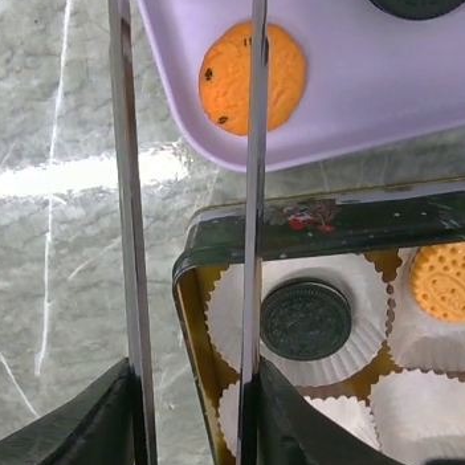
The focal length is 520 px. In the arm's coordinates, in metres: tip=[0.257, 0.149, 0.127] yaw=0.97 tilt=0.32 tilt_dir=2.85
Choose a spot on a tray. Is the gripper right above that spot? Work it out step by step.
Tray: at (391, 78)
Spot straight below the gripper: (220, 258)
Gap right in the image ≈ 0.064 m
Gap up in the image ≈ 0.060 m
Image right, in the arm's axes = (cos(yaw), sin(yaw)) = (cos(0.97), sin(0.97)) = (0.565, 0.825)
Image up, in the arm's axes = (-sin(yaw), cos(yaw)) = (-0.825, 0.565)
Move = gap right × image right + gap up × image up = 0.064 × (0.565, 0.825) + 0.060 × (-0.825, 0.565) = (-0.013, 0.087) m
Target = tip + move = (0.257, 0.149) + (-0.013, 0.087) = (0.244, 0.236) m
Distance to move = √((-0.013)² + 0.087²) = 0.088 m
Lined up (within 0.02 m)? 0.088 ≥ 0.02, so no
